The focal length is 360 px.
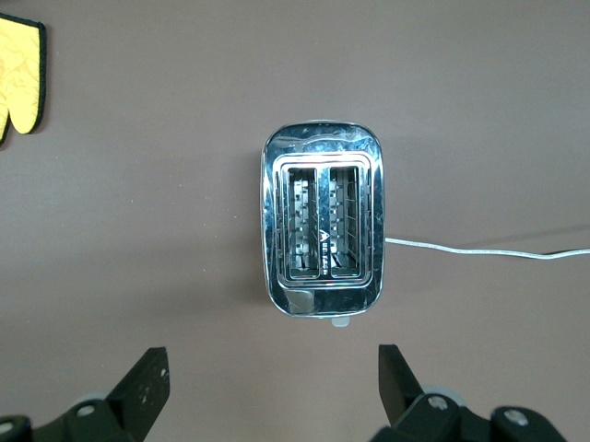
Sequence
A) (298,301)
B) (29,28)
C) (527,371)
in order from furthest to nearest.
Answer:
(527,371) > (29,28) > (298,301)

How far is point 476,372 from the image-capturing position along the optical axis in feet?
2.153

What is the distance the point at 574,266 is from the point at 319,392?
518 millimetres

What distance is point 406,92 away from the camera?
608 mm

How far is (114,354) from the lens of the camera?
0.647 metres

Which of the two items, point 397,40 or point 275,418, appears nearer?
point 397,40

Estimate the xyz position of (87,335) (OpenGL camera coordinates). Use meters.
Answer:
(-0.382, -0.206, -0.643)

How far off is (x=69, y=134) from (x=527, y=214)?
2.673ft

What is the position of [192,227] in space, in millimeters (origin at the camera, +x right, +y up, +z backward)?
(-185, -10, -628)

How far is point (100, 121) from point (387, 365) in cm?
64.0

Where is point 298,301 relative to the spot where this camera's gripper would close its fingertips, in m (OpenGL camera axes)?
(0.012, -0.041, -0.290)

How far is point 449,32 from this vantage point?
600mm

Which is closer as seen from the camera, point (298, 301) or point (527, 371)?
point (298, 301)

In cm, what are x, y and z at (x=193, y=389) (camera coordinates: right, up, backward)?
(-19.2, -30.8, -65.5)

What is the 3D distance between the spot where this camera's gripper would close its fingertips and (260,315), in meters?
0.494

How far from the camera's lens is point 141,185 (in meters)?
0.620

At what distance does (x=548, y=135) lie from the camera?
0.616 m

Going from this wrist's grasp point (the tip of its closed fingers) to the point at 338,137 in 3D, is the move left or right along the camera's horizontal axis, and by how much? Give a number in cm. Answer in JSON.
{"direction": "right", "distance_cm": 6.2}

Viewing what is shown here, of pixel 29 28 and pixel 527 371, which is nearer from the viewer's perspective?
pixel 29 28

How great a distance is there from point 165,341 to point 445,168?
58.8cm

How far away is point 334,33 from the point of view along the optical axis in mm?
599

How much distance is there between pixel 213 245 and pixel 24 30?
18.32 inches

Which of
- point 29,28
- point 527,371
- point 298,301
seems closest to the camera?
point 298,301

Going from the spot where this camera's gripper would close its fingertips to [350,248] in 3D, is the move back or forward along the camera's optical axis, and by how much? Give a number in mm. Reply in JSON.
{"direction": "forward", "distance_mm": 350}

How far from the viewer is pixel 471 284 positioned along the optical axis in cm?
64.0

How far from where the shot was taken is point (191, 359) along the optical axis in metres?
0.650

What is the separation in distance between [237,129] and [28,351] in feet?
1.818
